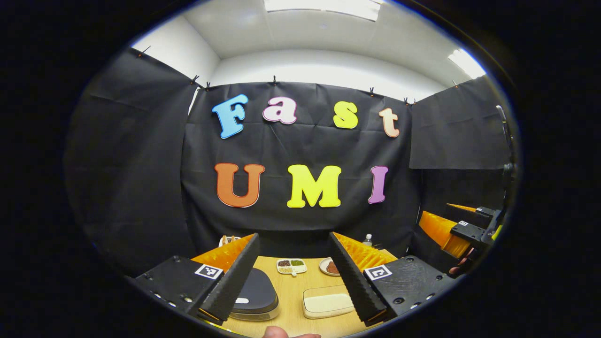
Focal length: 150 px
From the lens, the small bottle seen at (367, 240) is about twenty-six inches away.
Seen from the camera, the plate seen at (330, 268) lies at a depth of twenty-four inches.
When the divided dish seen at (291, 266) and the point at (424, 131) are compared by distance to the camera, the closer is the divided dish seen at (291, 266).
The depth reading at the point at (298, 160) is thirty-six inches.
